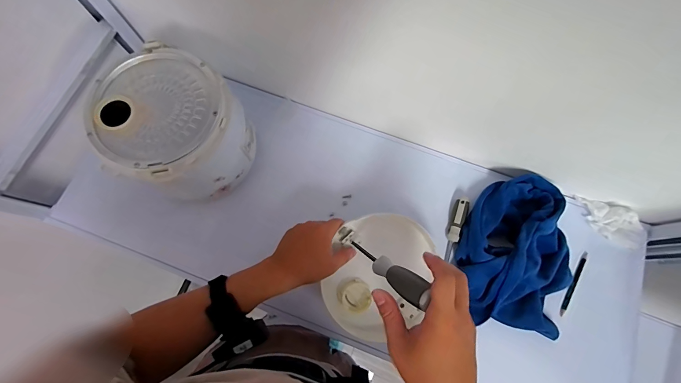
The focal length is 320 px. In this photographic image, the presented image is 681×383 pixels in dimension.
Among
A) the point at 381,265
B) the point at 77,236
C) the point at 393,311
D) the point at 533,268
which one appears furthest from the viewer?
the point at 77,236

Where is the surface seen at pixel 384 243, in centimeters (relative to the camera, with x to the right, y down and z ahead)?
(7.7, 9.1, 55.0)

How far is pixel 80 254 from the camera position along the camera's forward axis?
2.335ft

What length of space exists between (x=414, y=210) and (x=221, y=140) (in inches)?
14.50

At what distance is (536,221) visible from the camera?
1.778ft

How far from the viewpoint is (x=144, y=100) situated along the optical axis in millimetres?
461

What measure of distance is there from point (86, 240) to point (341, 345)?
106.1 centimetres

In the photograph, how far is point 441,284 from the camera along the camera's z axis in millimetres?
317

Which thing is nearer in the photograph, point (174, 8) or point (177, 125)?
point (177, 125)

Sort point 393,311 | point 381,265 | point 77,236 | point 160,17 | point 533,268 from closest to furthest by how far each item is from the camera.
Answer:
point 393,311, point 381,265, point 533,268, point 160,17, point 77,236

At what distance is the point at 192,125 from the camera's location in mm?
446

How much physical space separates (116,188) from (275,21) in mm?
512

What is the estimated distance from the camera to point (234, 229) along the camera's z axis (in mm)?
983

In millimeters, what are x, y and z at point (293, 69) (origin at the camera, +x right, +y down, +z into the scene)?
(-96, -247, 637)

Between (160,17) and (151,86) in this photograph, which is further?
(160,17)

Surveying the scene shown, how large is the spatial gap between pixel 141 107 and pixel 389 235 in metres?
0.434

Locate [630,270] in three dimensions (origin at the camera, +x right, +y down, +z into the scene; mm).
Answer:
(556, 152, 601)

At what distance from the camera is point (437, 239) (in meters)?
0.596

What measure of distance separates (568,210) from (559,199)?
9.0 cm

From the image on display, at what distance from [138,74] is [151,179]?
16.5 cm

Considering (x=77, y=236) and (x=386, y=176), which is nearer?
(x=386, y=176)

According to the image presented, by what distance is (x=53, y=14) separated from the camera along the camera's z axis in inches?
22.30

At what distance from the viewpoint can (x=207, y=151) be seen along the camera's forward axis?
17.76 inches
